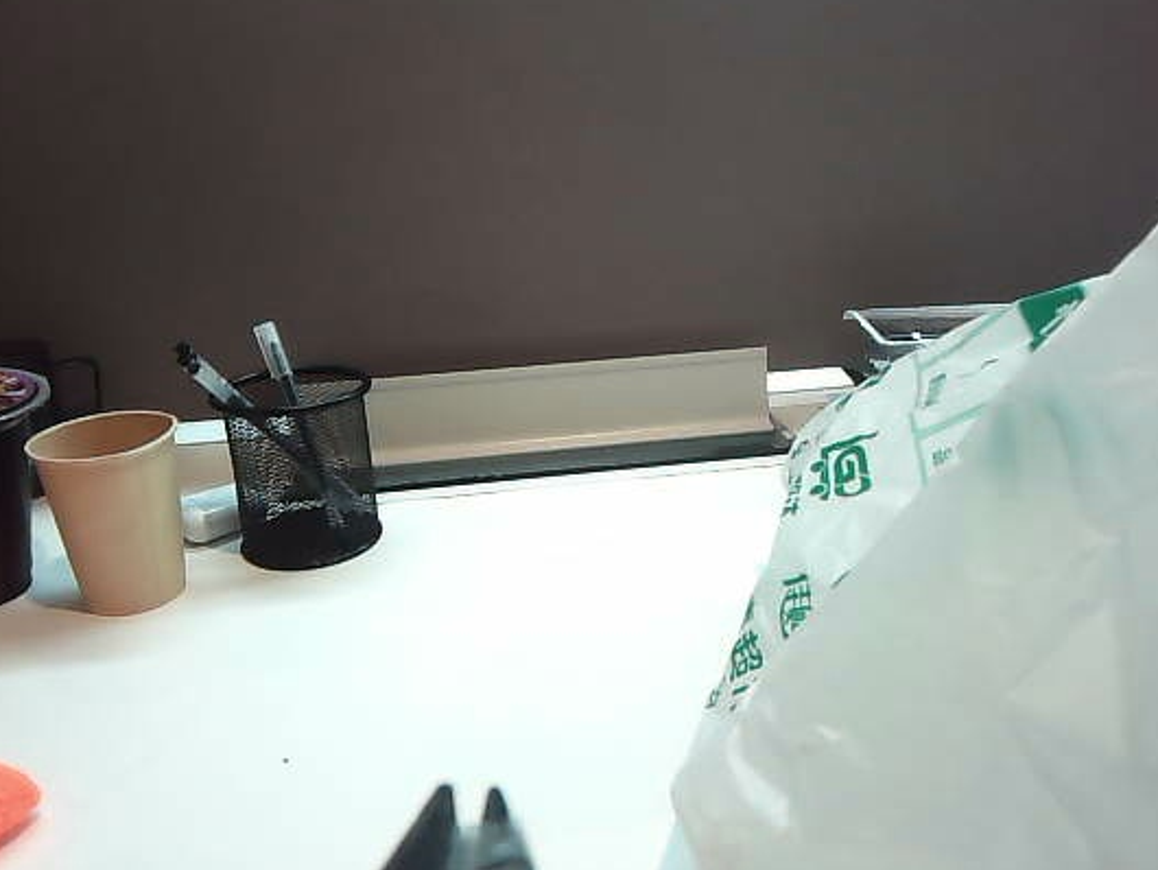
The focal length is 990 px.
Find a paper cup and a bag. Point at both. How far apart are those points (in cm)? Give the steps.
Paper cup: at (105, 512), depth ≈ 50.4 cm
Bag: at (982, 643), depth ≈ 24.0 cm
Offset in the image plane ≈ 33.2 cm
Depth offset = 50.4 − 24.0 = 26.4 cm
Distance = √(offset in the image plane² + depth offset²) = √(33.2² + 26.4²) = 42.4 cm
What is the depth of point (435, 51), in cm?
69.4
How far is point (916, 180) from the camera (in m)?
0.775
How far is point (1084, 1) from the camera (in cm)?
74.4
